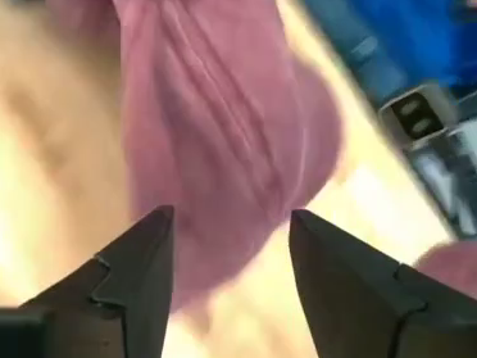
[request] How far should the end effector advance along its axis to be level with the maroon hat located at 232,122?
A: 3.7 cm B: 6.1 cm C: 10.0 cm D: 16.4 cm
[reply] A: 3.7 cm
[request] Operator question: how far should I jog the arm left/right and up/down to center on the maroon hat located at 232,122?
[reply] 0.1 cm left / 1.9 cm up.
